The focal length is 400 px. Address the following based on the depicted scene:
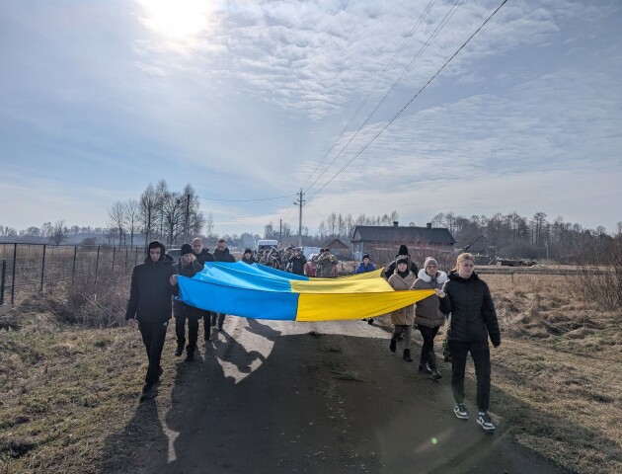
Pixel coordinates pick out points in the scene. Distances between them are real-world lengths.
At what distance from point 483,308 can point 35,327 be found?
979cm

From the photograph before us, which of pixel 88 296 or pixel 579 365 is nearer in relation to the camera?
pixel 579 365

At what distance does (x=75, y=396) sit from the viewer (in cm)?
535

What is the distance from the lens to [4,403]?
5109 mm

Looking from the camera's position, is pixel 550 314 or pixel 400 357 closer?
pixel 400 357

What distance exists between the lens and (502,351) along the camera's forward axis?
8289 mm

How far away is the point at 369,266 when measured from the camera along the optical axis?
11844mm

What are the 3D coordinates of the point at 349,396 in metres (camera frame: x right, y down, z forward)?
(0.54, 2.21, 5.48)

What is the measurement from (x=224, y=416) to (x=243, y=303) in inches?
73.5

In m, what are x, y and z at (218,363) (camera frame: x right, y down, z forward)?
(-1.62, 2.22, 6.93)

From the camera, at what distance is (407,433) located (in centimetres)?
442

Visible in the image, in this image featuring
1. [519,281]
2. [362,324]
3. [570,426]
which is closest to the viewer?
[570,426]

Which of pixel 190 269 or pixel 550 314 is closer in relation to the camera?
pixel 190 269

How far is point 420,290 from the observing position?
6.41m

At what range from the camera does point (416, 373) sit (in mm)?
6586

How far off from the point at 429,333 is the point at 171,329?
6.58m

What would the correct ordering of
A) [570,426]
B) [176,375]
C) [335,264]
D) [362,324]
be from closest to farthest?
[570,426]
[176,375]
[362,324]
[335,264]

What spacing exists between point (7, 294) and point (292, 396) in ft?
41.7

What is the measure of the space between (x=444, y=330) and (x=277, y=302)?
6.29 meters

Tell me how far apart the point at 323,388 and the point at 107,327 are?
23.9ft

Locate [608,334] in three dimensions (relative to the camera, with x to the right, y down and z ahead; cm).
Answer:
(742, 243, 986)

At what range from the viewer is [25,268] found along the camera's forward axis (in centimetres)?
1827

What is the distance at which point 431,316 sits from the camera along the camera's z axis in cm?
641
